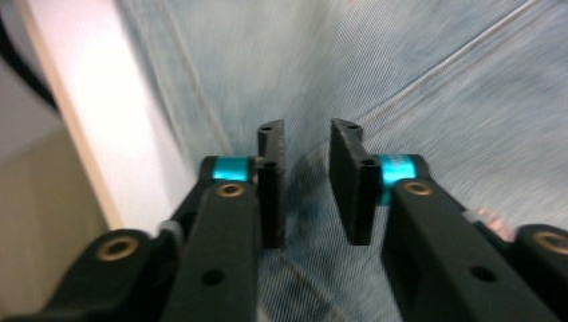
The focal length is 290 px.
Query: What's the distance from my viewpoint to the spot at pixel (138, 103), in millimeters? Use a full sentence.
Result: The spot at pixel (138, 103) lies at roughly 149 millimeters from the camera.
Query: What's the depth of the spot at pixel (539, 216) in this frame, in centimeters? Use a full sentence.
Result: In camera coordinates, the spot at pixel (539, 216) has a depth of 12.5 centimeters.
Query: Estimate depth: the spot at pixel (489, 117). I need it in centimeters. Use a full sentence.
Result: The spot at pixel (489, 117) sits 15.2 centimeters from the camera.
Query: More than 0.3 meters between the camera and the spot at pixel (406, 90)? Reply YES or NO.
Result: NO
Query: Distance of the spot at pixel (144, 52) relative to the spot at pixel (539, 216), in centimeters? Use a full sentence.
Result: The distance from the spot at pixel (539, 216) to the spot at pixel (144, 52) is 21.4 centimeters.
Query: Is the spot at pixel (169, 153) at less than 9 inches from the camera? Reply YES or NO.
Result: YES
